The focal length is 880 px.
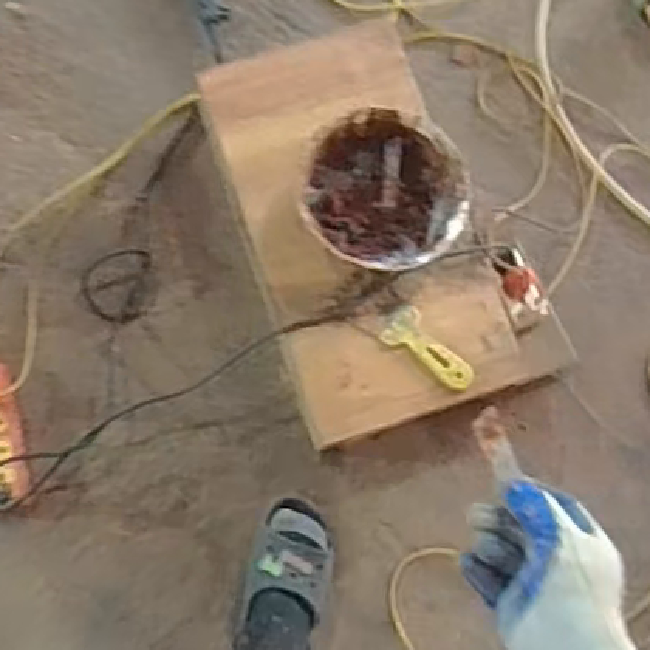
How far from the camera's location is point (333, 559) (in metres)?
1.22

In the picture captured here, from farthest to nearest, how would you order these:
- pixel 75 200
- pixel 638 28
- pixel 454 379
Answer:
pixel 638 28 > pixel 75 200 > pixel 454 379

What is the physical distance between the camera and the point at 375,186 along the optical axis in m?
1.14

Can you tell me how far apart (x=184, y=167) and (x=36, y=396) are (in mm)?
392

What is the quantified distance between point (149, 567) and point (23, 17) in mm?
844

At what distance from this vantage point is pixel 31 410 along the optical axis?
1189 mm

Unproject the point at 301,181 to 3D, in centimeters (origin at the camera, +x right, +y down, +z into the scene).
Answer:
(-3.2, -18.1, 110.5)

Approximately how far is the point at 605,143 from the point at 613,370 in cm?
32.7

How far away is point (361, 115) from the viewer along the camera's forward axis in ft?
3.63

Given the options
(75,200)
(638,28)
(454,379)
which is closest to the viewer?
(454,379)

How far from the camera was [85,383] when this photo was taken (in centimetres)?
120.9

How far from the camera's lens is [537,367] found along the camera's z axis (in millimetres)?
1249

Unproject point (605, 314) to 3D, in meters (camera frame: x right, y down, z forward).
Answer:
(0.390, -0.016, 1.274)

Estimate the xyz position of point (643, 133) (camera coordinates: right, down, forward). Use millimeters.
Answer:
(471, -287, 1350)

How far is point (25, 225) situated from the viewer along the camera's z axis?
1.24 metres

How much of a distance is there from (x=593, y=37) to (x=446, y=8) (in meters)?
0.23

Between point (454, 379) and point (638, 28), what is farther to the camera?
point (638, 28)

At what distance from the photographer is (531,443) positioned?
1.28 m

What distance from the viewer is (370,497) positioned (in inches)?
48.28

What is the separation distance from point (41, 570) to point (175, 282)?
1.421 feet

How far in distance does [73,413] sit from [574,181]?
2.568 feet
